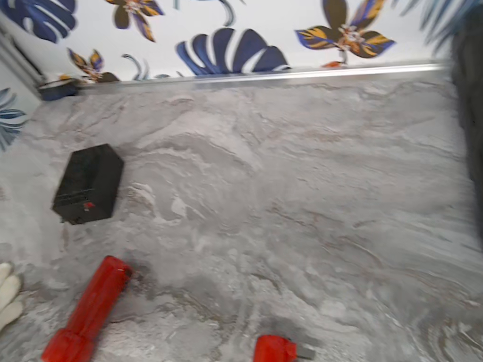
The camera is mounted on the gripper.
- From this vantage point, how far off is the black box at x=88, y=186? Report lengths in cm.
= 44.0
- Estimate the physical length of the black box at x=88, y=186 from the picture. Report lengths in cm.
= 11.1
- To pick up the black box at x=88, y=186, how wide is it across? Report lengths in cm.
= 7.8
